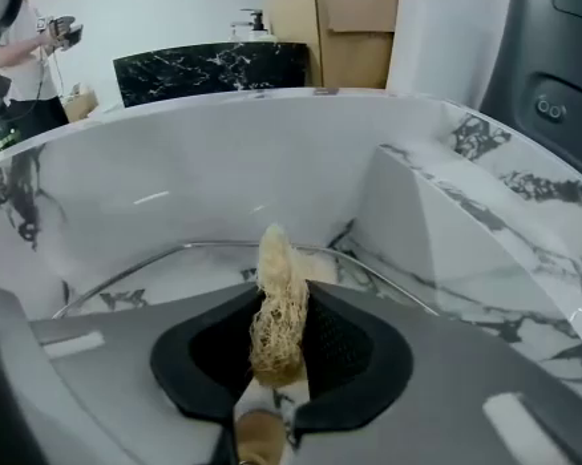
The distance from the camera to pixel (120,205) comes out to 11 centimeters.
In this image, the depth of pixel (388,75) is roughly 41 centimeters.
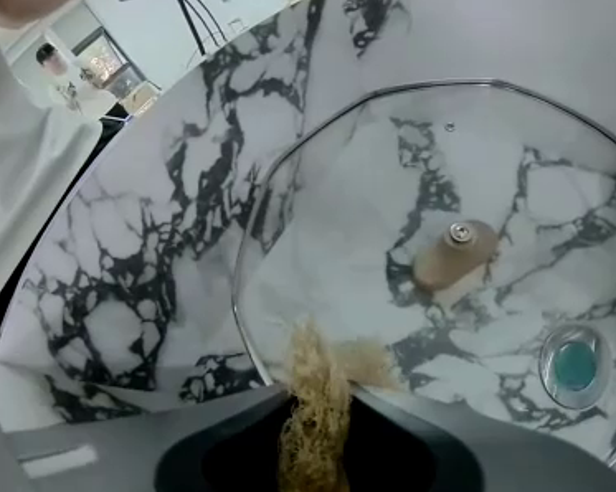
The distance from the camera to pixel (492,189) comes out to 19 centimeters.
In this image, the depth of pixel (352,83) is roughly 25 centimeters.
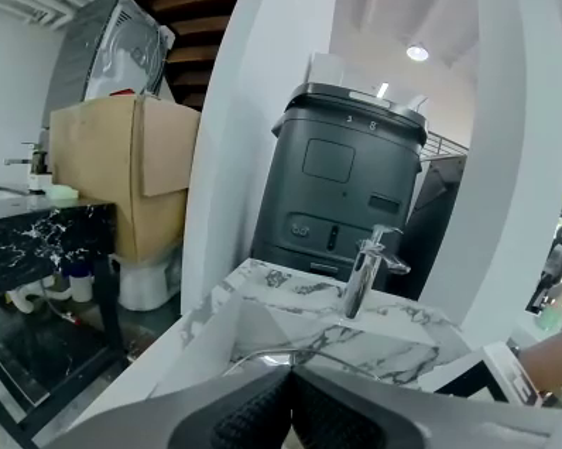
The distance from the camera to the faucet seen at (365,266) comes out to 34 centimeters.
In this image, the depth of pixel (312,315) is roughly 35 centimeters.
